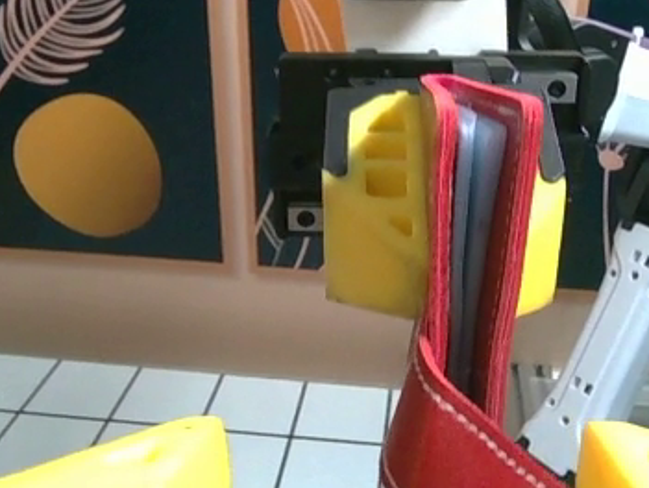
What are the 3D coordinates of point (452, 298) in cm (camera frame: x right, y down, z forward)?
(2.4, 1.0, 13.6)

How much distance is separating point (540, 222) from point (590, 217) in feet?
2.24

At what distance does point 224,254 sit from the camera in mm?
903

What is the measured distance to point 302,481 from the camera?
74.8 cm

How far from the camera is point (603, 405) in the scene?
52.5cm

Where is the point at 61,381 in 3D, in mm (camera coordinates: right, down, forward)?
(-301, 158, 888)

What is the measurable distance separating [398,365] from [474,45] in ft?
2.43

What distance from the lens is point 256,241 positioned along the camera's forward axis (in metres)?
0.89

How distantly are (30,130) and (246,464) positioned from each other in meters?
0.45

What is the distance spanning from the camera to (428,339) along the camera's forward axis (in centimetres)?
13.5

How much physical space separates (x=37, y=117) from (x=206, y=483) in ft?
2.79

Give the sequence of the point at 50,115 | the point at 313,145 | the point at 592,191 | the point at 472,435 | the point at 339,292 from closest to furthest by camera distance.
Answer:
1. the point at 472,435
2. the point at 339,292
3. the point at 313,145
4. the point at 592,191
5. the point at 50,115

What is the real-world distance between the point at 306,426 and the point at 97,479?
760 millimetres

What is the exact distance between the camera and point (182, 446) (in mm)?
84

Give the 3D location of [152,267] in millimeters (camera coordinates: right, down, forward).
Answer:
(-209, 27, 926)

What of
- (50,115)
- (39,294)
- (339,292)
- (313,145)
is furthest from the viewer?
(39,294)

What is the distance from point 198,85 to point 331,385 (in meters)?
0.38

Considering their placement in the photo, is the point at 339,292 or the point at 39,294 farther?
the point at 39,294

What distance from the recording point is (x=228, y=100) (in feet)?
2.66

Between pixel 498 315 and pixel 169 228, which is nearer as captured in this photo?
pixel 498 315

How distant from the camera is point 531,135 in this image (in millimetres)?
126

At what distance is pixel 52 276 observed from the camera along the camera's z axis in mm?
955

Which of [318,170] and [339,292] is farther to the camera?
[318,170]
